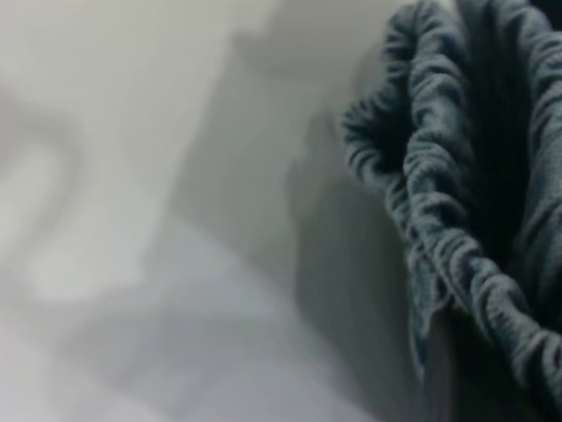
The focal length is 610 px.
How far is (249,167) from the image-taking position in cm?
16.2

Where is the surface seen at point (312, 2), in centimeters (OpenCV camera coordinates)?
(0.9, -5.8, 17.3)

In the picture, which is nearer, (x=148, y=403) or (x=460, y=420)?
(x=460, y=420)

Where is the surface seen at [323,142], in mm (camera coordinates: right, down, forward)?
(12, -20, 176)

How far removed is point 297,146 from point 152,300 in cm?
5.8

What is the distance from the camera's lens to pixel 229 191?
0.16 metres

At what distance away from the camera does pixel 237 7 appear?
160 millimetres

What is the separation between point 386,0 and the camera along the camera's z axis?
190 mm

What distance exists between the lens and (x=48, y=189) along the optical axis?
132mm

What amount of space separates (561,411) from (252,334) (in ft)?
0.27

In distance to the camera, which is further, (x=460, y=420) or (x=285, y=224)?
(x=285, y=224)

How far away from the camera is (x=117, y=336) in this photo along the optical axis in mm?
141

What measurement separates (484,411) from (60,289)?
0.295 ft

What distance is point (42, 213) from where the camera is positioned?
13.1 cm

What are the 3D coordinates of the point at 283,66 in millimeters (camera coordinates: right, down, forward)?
(1, -40, 168)

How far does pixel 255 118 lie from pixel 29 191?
0.06 meters

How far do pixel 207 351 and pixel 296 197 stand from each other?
0.158 ft

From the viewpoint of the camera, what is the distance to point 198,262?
0.502ft

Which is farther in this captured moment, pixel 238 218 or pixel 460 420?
pixel 238 218

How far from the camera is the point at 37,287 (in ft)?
0.43
